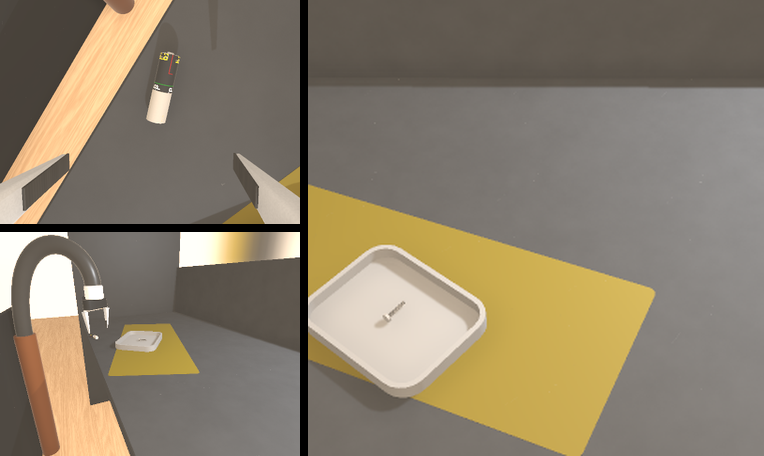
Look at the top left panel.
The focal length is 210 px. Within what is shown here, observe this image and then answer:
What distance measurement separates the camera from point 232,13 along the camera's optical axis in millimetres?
144

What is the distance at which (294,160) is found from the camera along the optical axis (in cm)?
16.1

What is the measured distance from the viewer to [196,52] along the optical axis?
15.3cm

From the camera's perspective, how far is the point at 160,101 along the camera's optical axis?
5.88 inches

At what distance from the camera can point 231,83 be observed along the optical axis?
0.507 ft

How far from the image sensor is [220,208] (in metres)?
0.177

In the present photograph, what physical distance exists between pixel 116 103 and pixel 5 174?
0.976 metres

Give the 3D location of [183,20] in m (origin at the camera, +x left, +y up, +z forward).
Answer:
(-0.025, 0.068, 0.149)

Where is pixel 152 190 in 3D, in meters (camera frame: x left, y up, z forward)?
(-0.003, -0.062, 0.180)

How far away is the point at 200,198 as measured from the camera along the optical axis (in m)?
0.177

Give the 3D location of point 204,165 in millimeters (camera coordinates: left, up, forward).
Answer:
(-45, -43, 171)

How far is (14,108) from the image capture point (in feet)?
2.310

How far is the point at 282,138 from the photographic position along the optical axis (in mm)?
159
